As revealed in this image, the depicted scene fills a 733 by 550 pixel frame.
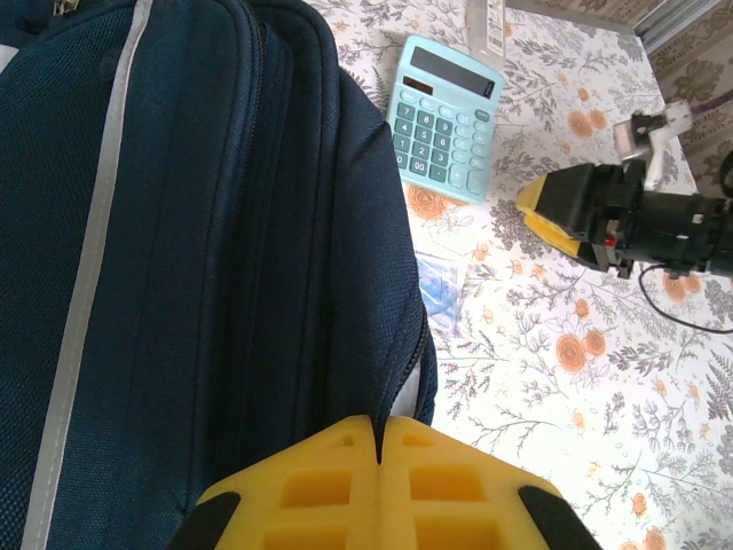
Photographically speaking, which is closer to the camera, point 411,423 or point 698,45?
point 411,423

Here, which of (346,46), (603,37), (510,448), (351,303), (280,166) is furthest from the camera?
(603,37)

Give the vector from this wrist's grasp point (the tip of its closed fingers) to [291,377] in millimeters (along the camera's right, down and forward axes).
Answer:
(-22, -9, 18)

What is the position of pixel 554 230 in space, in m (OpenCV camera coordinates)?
(0.169, -0.041, 0.407)

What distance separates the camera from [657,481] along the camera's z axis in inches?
18.22

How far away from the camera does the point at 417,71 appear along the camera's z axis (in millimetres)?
441

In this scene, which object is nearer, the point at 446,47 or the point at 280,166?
the point at 280,166

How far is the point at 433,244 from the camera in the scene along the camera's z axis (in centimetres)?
42.6

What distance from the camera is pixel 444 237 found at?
0.43m

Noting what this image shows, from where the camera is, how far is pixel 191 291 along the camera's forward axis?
122 mm

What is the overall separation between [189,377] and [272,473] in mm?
58

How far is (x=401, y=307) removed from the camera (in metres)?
0.10

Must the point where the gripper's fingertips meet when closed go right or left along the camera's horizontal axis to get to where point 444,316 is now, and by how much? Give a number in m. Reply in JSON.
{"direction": "right", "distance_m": 0.065}

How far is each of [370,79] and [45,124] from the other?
0.36 metres

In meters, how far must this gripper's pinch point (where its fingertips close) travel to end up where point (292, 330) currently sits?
0.04

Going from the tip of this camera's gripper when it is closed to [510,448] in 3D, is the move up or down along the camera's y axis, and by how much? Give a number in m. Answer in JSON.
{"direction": "down", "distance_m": 0.122}

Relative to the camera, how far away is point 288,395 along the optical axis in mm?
111

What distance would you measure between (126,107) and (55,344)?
0.242 feet

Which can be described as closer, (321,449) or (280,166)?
(321,449)

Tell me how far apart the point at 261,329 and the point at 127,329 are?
0.128 ft

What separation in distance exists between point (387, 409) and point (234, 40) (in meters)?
0.11

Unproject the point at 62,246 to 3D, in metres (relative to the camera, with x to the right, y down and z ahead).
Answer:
(-0.096, -0.009, 0.137)

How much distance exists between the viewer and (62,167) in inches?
5.70

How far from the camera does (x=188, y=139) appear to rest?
5.08 inches

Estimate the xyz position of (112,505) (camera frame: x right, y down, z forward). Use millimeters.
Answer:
(-67, 60, 115)

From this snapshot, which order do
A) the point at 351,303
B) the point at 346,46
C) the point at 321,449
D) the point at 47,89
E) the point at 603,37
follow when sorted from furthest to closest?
the point at 603,37 → the point at 346,46 → the point at 47,89 → the point at 351,303 → the point at 321,449

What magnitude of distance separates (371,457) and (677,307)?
61.7 cm
